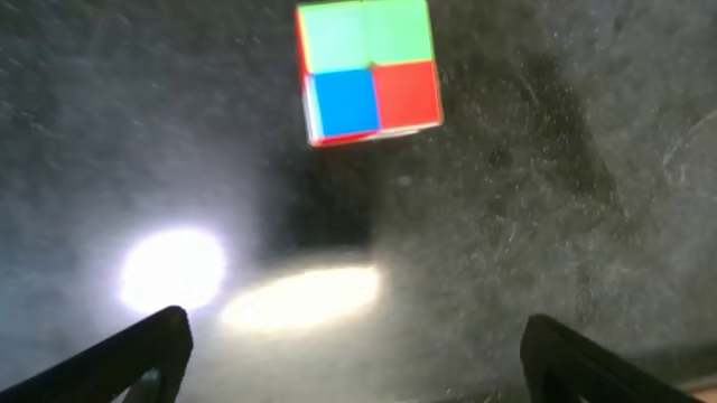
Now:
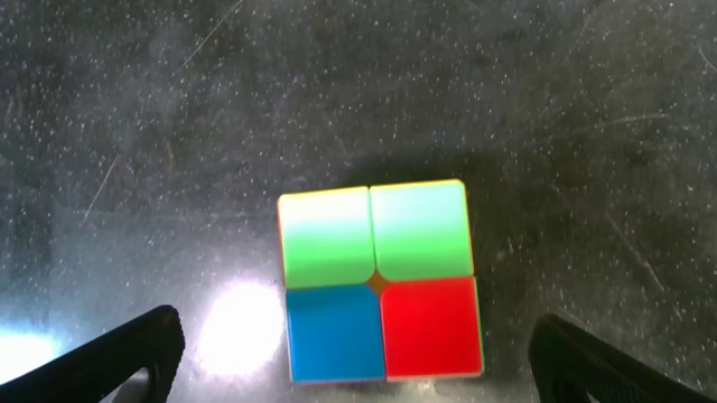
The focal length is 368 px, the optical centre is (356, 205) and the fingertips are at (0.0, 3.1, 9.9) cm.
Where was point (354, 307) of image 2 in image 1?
[356, 84]
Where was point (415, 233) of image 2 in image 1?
[395, 32]
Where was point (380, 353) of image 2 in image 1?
[375, 112]
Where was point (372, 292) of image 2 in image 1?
[368, 73]
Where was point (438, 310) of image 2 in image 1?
[411, 82]
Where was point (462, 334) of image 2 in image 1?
[426, 97]
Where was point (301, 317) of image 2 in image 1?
[323, 92]
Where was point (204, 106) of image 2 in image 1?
out of view
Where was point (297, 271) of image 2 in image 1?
[317, 62]
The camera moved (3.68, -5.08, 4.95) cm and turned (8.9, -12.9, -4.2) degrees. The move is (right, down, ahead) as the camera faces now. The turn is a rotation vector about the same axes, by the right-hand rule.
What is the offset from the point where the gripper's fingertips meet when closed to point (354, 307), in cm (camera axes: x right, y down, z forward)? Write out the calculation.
In image 1: (356, 84)
Lens distortion: small
With the camera's turn undone = (356, 84) rotated by (-8.9, 12.9, 4.2) degrees = (446, 146)
Disparity in y = 146 − 307 = -161 px
Pixels from centre = 146 − 205 = -59 px
Depth = (focal length × move down − pixels from centre × move ahead) / disparity = (368 × (-5.08) − (-59) × 4.95) / (-161) = (-1869.44 − (-292.05)) / (-161) = -1577.39 / (-161) = 9.8 cm
Right of the camera = (x − centre x) × depth / focal length = (354 − 356) × 9.8 / 368 = -0.1 cm
Down from the camera = (y − centre y) × depth / focal length = (307 − 205) × 9.8 / 368 = 2.7 cm
Offset = (right, down, depth) − fingertips = (-0.1, 2.7, 9.8) − (0.0, 3.1, 9.9) = (-0.1, -0.4, -0.1) cm
Is that point where the fingertips would close? yes
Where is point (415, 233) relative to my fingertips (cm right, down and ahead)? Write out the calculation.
In image 1: (395, 32)
Lens distortion: small
With the camera's turn undone = (395, 32) rotated by (-8.9, 12.9, 4.2) degrees = (488, 97)
Disparity in y = 97 − 233 = -136 px
Pixels from centre = 97 − 205 = -108 px
Depth = (focal length × move down − pixels from centre × move ahead) / disparity = (368 × (-5.08) − (-108) × 4.95) / (-136) = (-1869.44 − (-534.6)) / (-136) = -1334.84 / (-136) = 9.8 cm
Right of the camera = (x − centre x) × depth / focal length = (415 − 356) × 9.8 / 368 = 1.6 cm
Down from the camera = (y − centre y) × depth / focal length = (233 − 205) × 9.8 / 368 = 0.7 cm
Offset = (right, down, depth) − fingertips = (1.6, 0.7, 9.8) − (0.0, 3.1, 9.9) = (1.6, -2.4, -0.1) cm
Is that point where the fingertips would close? no
